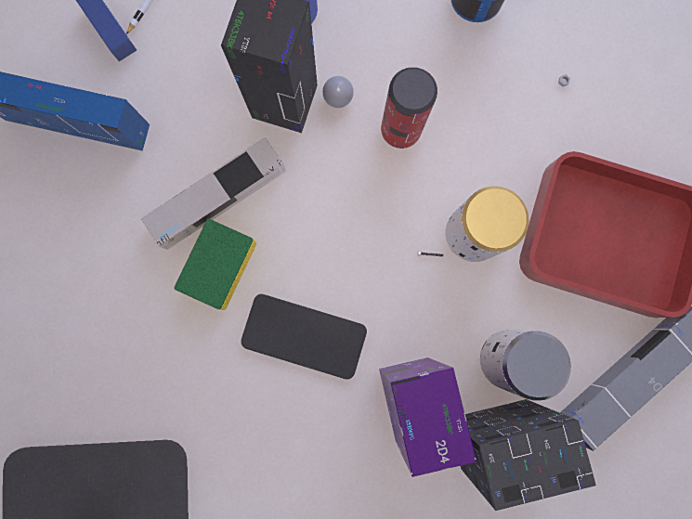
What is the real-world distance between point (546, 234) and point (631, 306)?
0.433 feet

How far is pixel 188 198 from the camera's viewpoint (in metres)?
0.719

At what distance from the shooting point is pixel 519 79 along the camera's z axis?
77.8 cm

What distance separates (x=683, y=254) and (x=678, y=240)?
1.9 centimetres

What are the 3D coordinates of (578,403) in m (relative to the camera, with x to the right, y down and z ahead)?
(0.281, 0.174, 0.715)

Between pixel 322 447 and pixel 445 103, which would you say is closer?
pixel 322 447

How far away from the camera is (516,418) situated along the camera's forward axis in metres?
0.642

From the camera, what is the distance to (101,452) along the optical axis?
2.337 ft

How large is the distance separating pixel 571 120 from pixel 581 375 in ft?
1.080

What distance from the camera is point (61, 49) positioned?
2.548 ft

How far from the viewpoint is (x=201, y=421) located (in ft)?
2.385

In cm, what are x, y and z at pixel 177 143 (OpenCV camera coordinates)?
(-21.8, -15.0, 76.5)

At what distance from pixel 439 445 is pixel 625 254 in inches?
14.76

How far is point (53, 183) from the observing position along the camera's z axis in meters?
0.757

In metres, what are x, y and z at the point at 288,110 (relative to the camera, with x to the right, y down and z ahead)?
(-0.068, -0.175, 0.692)

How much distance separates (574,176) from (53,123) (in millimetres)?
655

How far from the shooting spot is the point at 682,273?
738mm

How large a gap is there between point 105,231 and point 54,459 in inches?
11.12

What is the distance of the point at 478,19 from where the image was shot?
771mm
